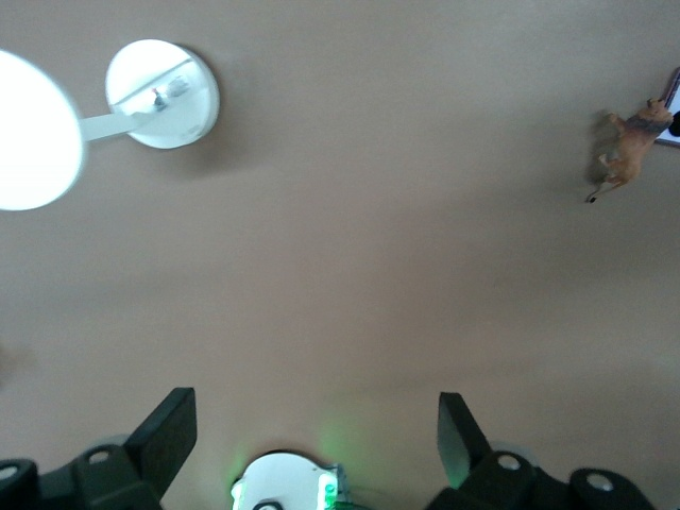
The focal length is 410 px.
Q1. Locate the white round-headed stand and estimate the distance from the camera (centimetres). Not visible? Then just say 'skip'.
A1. [160, 94], 47 centimetres

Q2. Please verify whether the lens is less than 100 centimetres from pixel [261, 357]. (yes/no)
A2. Yes.

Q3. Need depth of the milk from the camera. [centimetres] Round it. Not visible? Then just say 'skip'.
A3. skip

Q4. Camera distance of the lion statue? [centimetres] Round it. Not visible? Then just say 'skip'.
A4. 47

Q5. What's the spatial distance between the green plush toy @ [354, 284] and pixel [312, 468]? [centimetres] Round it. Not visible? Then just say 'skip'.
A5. skip

